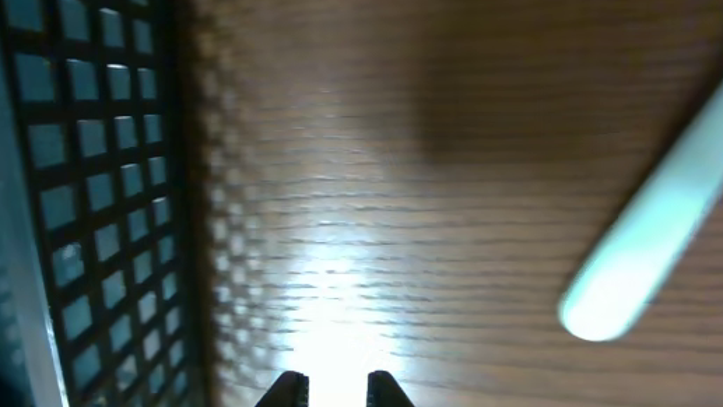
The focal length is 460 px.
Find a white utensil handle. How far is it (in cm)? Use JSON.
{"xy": [628, 265], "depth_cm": 13.8}
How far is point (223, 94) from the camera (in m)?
0.150
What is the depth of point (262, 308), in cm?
17.1
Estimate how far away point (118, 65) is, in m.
0.110
